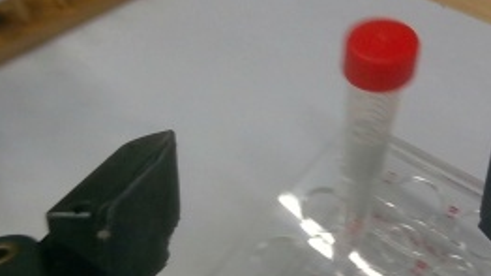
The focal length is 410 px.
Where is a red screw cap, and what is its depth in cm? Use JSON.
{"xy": [383, 44], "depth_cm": 11.1}
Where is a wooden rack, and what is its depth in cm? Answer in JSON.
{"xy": [2, 29], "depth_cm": 31.9}
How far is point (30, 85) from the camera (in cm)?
29.6
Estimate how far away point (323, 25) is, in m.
0.331
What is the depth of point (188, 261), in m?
0.206
